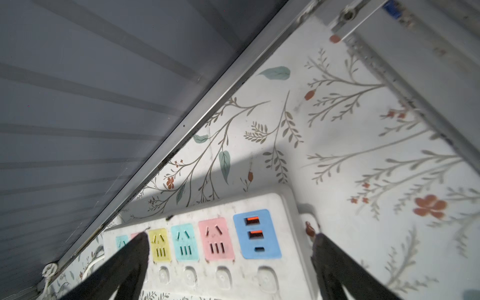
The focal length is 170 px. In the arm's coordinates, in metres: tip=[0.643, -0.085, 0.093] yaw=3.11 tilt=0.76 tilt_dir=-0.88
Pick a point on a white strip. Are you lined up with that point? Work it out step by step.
White strip: at (207, 275)
Spot straight below the gripper: (259, 218)
Offset right in the image ≈ -0.054 m
Offset up in the image ≈ -0.059 m
Image right, in the arm's axes = (cos(yaw), sin(yaw)) = (cos(3.11), sin(3.11)) = (-1.000, 0.032)
Image up, in the arm's axes = (-sin(yaw), cos(yaw)) = (-0.032, -1.000)
Move = offset right * image right + offset up * image up = -0.054 * (-1.000, 0.032) + (-0.059) * (-0.032, -1.000) = (0.056, 0.057) m
Goal = tip + move = (0.643, -0.085) + (0.056, 0.057) = (0.699, -0.028) m
Length of the move = sqrt(0.056^2 + 0.057^2) = 0.080 m
Lined up (within 0.02 m)? 0.080 >= 0.02, so no
